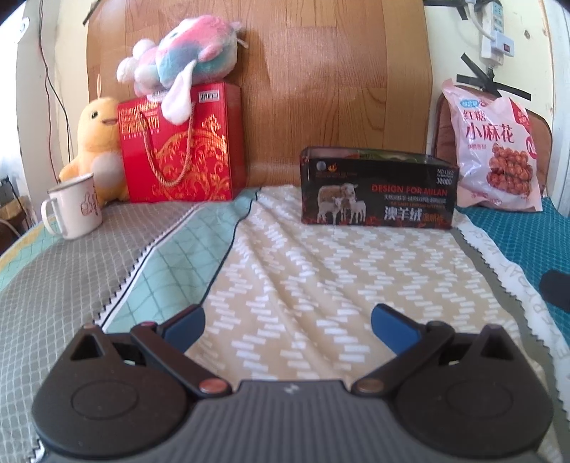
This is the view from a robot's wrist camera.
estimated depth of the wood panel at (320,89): 41.1 cm
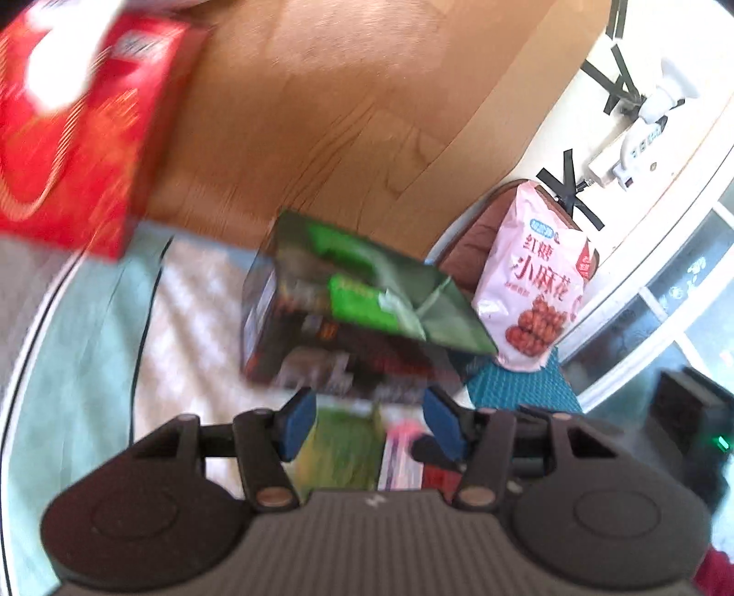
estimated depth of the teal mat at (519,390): 41.9 cm
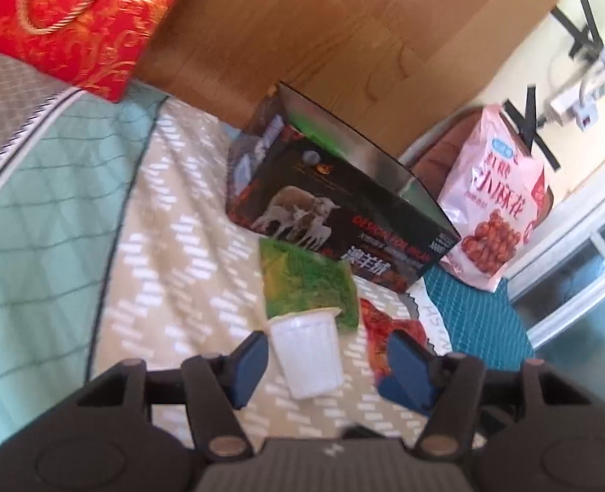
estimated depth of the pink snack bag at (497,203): 41.7 cm
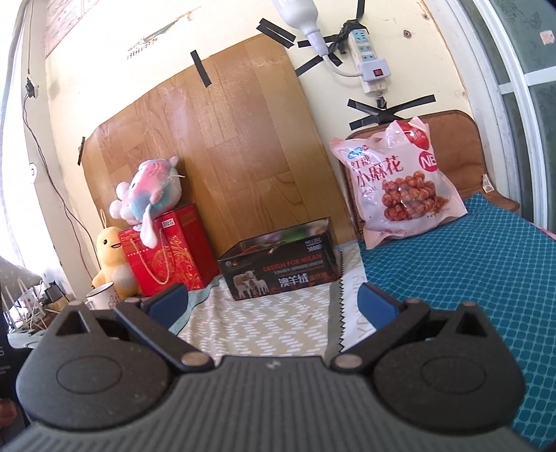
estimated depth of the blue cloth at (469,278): 24.6 cm
